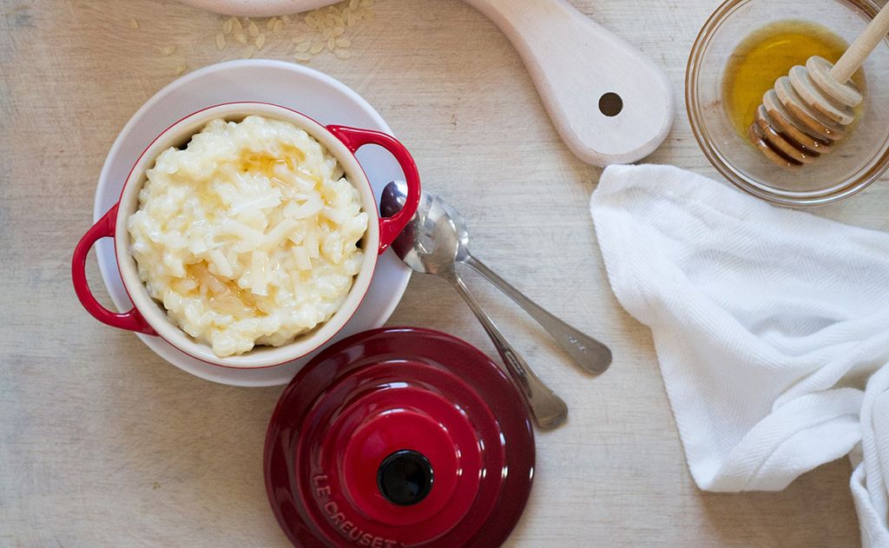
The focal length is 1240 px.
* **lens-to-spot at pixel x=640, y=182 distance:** 52.7 centimeters
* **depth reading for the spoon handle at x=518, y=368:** 52.7 centimeters
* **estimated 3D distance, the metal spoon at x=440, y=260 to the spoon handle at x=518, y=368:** 5.8 centimeters
